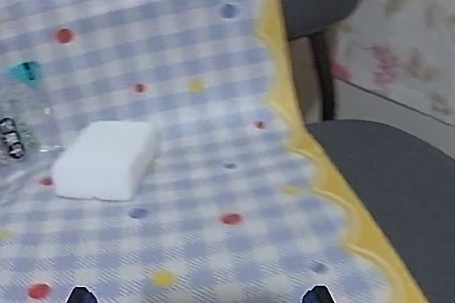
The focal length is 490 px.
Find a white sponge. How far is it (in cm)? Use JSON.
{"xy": [105, 163], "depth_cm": 39.9}
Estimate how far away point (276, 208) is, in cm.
36.7
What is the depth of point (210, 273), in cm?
31.5
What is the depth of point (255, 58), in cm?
47.6
